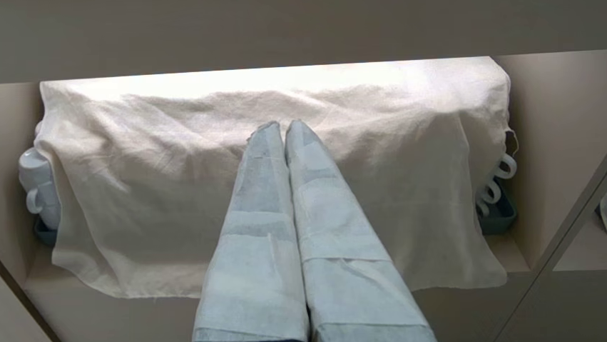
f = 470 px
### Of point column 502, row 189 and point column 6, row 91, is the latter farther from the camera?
No

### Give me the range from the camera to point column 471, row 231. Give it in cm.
74.3 cm

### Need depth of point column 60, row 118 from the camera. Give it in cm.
71.3 cm

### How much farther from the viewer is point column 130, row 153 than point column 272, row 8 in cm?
28.0 cm

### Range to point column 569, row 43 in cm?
47.5 cm

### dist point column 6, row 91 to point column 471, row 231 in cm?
74.1 cm

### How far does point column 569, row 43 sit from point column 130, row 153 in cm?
56.6 cm

